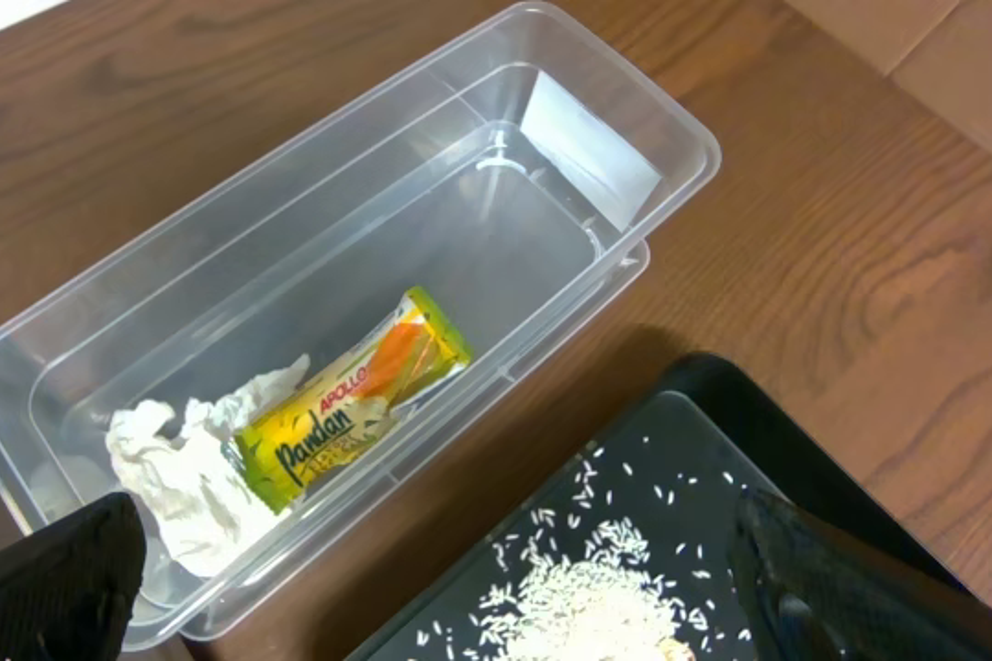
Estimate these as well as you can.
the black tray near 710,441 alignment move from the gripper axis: 154 millimetres right, 119 millimetres down
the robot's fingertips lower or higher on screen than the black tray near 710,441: lower
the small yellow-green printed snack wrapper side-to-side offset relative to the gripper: 49 millimetres left
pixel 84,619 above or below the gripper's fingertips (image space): below
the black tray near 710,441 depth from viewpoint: 323 millimetres
